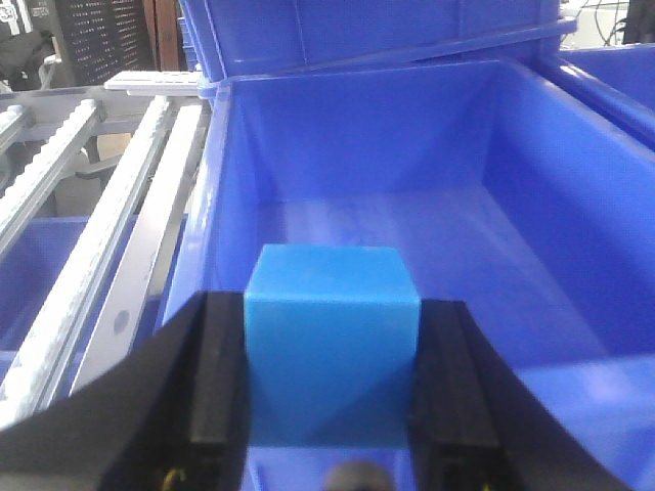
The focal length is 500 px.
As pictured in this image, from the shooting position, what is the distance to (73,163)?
0.91m

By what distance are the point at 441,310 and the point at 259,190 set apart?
53.8 centimetres

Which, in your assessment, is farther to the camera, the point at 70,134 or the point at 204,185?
the point at 70,134

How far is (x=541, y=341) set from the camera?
46.0 centimetres

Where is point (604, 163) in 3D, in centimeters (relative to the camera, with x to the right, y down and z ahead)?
(23.7, -5.0, 41.9)

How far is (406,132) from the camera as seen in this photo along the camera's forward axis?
2.029ft

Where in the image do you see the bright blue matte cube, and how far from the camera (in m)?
(334, 307), 0.097 m

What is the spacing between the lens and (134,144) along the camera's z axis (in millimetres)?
848

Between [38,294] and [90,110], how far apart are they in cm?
36.1

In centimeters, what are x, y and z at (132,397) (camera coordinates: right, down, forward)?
(-2.6, 2.5, 7.4)

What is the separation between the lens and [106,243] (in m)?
0.63

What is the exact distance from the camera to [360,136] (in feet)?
2.02

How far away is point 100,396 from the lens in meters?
0.07

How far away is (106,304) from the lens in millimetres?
492

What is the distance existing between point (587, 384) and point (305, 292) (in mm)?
174

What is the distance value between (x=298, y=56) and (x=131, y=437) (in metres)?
0.59

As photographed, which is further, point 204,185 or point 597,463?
point 204,185

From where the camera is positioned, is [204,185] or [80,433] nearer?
[80,433]
